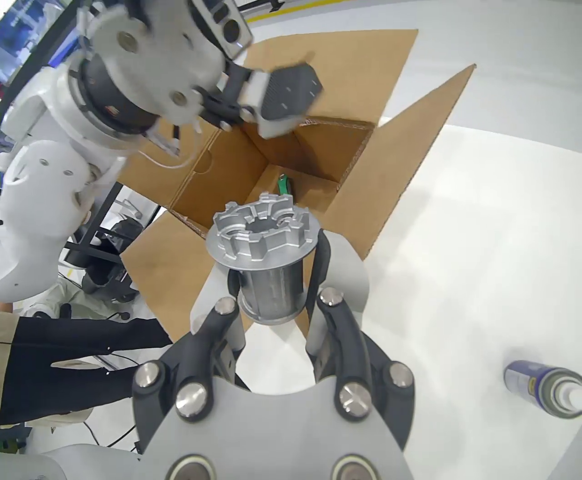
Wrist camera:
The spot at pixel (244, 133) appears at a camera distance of 46.6 cm.
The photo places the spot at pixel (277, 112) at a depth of 15.4 cm.
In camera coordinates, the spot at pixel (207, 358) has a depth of 6.7 cm.
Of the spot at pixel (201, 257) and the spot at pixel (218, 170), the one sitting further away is the spot at pixel (218, 170).
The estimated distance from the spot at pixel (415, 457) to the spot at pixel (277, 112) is 42.2 cm.
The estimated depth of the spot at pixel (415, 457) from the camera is 26.4 cm.
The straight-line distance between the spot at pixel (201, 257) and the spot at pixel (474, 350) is 39.0 cm.
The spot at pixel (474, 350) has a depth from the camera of 27.3 cm.
